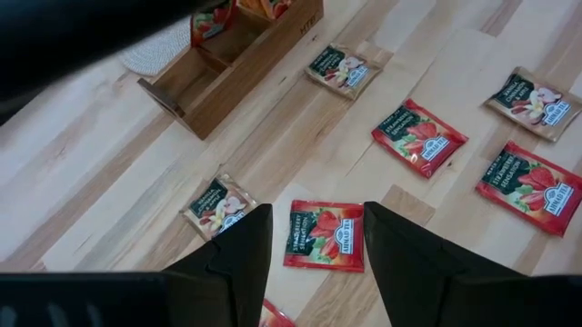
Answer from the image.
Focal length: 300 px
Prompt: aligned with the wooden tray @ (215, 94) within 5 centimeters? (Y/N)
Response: N

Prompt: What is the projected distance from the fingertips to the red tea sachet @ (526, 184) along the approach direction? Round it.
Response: 16 centimeters

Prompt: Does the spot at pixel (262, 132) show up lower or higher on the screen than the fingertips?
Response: higher

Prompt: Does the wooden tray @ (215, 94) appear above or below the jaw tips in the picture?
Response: above

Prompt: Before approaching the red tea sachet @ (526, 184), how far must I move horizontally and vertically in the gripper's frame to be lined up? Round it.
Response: right by 21 centimeters / down by 5 centimeters

